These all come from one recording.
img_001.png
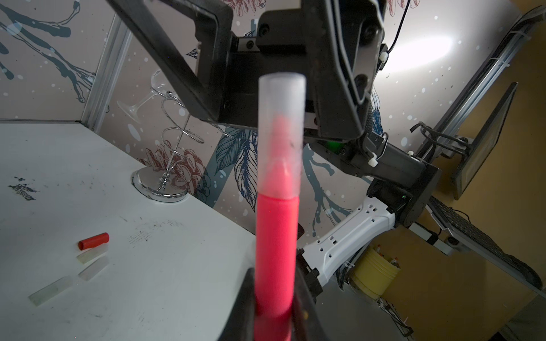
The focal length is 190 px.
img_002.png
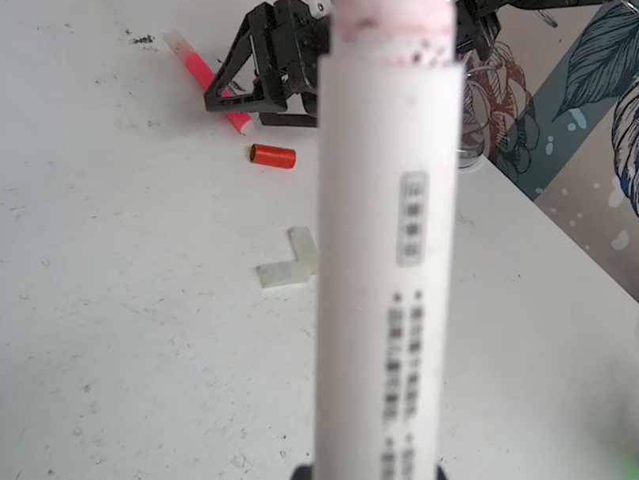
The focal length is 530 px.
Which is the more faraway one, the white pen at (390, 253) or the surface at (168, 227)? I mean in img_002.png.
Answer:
The surface at (168, 227).
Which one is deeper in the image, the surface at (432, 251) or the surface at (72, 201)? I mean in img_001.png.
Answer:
The surface at (432, 251).
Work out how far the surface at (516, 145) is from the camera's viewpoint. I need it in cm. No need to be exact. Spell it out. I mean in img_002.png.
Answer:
Seventy-one centimetres.
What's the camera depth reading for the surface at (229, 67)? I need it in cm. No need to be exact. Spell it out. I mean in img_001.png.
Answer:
Thirteen centimetres.
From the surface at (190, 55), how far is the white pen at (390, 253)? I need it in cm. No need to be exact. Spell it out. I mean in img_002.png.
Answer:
Fifty-one centimetres.
